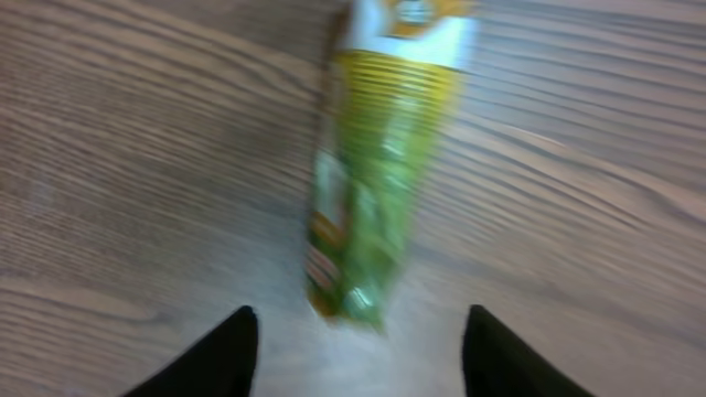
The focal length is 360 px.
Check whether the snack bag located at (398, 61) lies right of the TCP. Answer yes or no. yes
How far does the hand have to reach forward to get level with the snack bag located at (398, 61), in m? 0.052
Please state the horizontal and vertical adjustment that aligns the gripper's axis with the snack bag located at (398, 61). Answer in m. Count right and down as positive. 0.015, -0.062
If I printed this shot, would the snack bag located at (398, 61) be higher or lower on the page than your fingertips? higher
